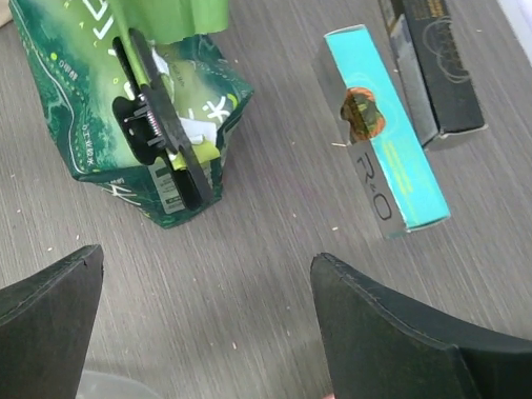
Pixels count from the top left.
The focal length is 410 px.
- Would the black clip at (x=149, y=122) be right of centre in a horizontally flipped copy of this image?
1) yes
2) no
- 1
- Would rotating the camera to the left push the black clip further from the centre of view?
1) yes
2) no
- 2
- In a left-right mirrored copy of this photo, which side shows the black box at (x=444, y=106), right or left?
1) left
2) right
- 1
